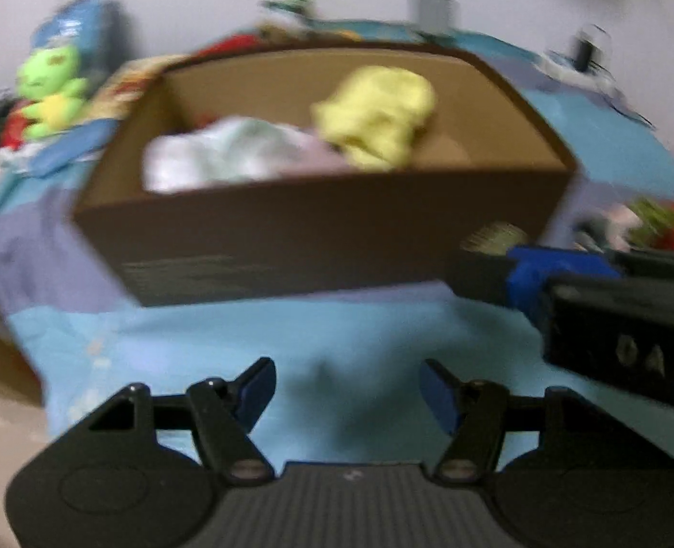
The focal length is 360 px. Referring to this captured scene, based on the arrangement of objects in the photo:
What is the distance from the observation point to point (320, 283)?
0.25 meters

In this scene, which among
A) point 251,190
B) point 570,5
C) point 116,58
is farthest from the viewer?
point 116,58

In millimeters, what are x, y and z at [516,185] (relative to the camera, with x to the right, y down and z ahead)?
(106, -53, 190)

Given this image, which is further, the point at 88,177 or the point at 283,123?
the point at 283,123

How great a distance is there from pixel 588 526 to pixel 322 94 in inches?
14.96

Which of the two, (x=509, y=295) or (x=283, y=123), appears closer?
(x=509, y=295)

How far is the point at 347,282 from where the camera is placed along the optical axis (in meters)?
0.26

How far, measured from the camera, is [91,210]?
16.8cm

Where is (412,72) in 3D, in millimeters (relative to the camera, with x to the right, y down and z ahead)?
(73, -202, 313)

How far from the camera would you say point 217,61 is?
291mm

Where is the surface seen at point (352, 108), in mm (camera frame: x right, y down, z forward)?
(12, -145, 291)

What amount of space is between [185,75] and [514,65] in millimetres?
589

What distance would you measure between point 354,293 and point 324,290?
0.02m

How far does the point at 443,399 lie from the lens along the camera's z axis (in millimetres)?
108

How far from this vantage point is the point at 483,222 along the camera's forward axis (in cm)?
21.4

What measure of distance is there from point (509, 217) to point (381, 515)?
211mm

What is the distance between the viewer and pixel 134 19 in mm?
519

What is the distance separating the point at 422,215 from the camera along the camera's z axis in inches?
8.03

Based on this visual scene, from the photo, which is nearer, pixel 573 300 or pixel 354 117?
pixel 573 300

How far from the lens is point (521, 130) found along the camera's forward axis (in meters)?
0.24

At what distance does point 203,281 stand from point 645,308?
0.24 m

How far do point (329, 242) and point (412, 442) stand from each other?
0.13 meters

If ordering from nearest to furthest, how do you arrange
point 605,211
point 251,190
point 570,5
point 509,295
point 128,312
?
point 509,295
point 251,190
point 128,312
point 605,211
point 570,5
